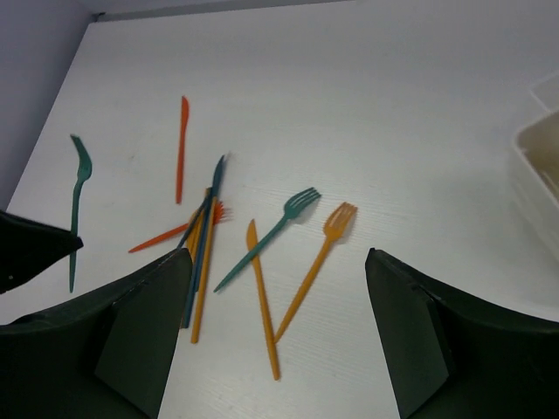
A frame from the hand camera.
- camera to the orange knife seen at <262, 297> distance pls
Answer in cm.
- Measured from the camera, the orange knife seen at <262, 297> is 40.4 cm away.
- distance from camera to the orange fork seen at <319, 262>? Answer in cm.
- The orange fork seen at <319, 262> lies at roughly 38.8 cm from the camera.
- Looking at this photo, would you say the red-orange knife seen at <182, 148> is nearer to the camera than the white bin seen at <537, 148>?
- No.
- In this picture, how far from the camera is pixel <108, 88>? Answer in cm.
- Looking through the camera, pixel <108, 88> is about 65.3 cm away.
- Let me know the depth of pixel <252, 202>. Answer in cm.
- Measured from the camera, pixel <252, 202> is 45.0 cm away.
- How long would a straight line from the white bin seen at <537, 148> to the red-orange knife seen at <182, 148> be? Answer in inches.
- Measured point to point, the white bin seen at <537, 148> and the red-orange knife seen at <182, 148> are 17.2 in apart.
